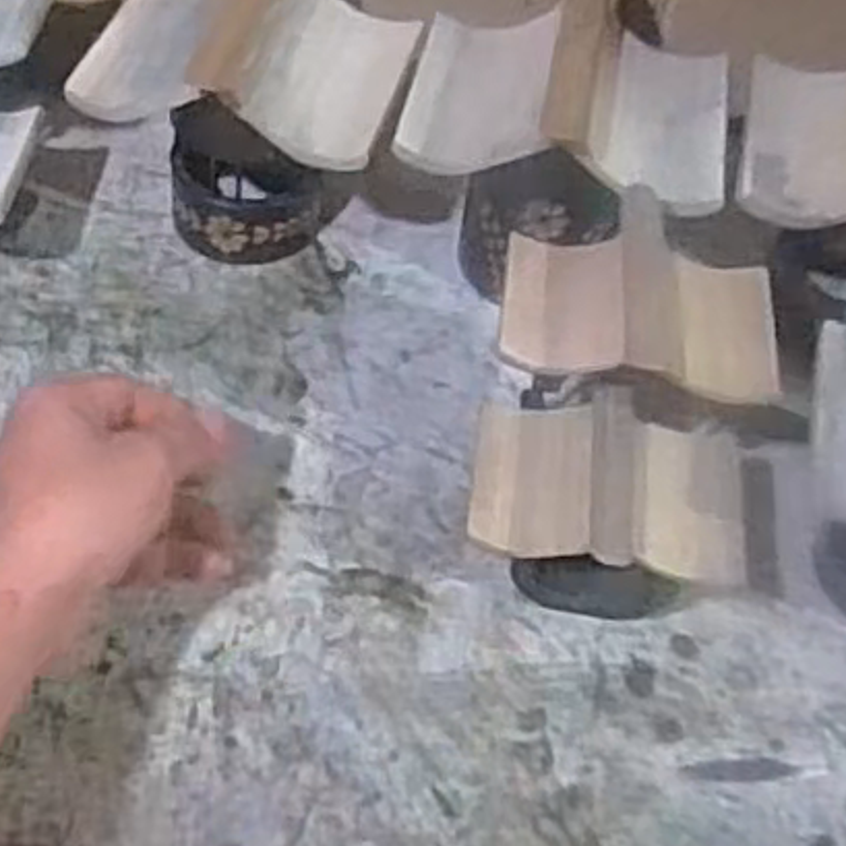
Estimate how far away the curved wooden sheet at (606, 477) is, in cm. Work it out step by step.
Edges: (472, 463), (745, 505)
Physical size ≈ 11.0 cm
Size in the image = √((745 - 472)² + (505 - 463)²) = 276 px
Focal length ≈ 1310 px
Depth = focal length · physical size / size in the image = 1310 · 11.0 / 276 = 52.2 cm
